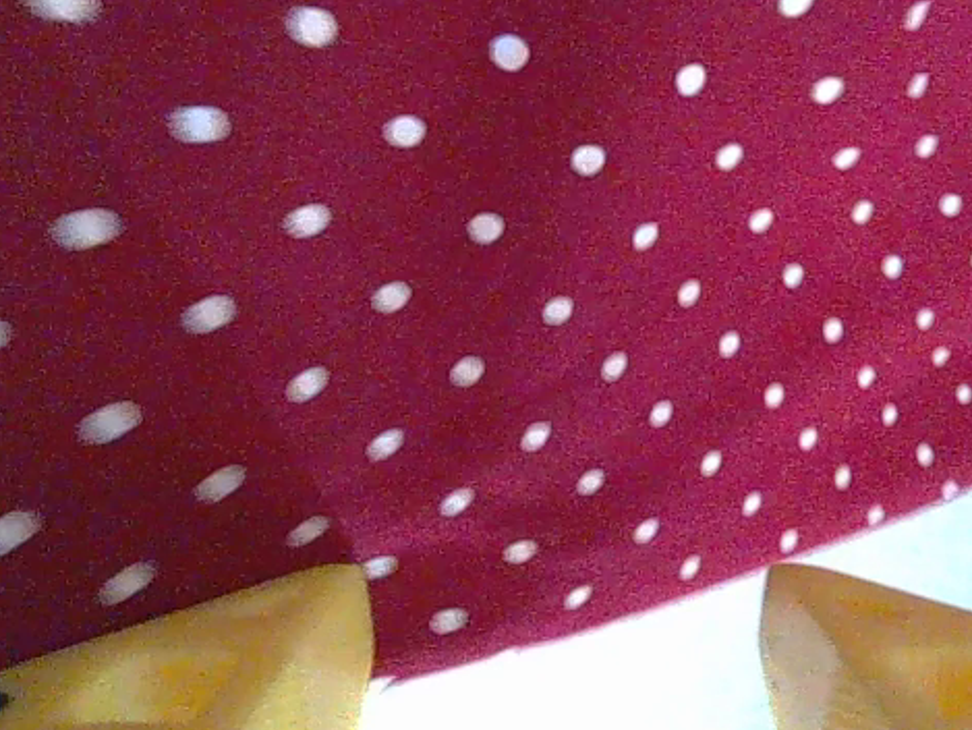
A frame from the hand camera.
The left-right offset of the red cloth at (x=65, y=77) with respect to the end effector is 39 millimetres left.
